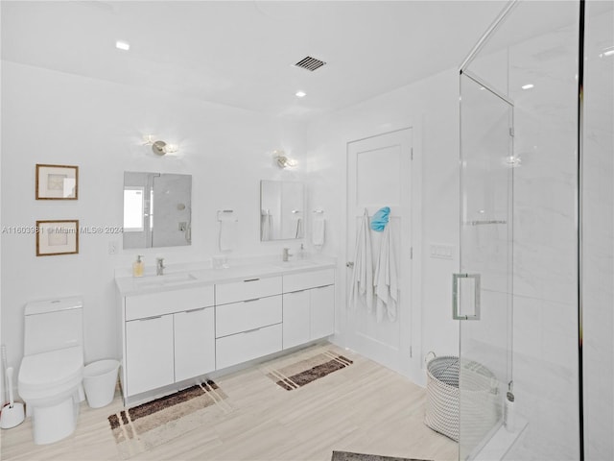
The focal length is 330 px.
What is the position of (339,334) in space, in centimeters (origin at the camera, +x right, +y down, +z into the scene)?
(35, 113, 355)

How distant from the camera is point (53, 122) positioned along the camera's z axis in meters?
2.52

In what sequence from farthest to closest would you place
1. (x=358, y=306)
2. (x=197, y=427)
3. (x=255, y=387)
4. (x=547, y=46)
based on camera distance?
(x=358, y=306) > (x=255, y=387) > (x=197, y=427) > (x=547, y=46)

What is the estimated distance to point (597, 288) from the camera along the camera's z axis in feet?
5.03

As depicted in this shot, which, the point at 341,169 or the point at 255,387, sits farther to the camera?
the point at 341,169

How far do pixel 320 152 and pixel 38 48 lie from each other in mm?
2526

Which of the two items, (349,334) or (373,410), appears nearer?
(373,410)

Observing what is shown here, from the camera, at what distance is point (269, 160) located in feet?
12.0

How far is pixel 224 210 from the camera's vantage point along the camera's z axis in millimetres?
3330

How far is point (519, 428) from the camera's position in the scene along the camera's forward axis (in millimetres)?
1650

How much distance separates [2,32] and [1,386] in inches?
93.5

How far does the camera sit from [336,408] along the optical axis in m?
2.39

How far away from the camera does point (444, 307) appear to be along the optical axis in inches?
102

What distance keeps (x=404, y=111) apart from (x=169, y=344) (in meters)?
2.73

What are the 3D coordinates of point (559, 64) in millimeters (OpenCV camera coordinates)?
(1077, -705, 1392)

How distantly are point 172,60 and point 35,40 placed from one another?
81 cm

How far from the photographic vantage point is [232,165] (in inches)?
134

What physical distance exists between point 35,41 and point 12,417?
2.46m

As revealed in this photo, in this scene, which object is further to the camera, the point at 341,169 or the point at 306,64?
the point at 341,169

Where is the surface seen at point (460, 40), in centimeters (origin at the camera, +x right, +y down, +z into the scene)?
(99, -123, 212)

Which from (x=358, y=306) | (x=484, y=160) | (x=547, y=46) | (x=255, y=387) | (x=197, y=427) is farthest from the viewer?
(x=358, y=306)

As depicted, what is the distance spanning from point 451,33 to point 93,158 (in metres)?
2.80

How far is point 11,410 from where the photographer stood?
7.14ft
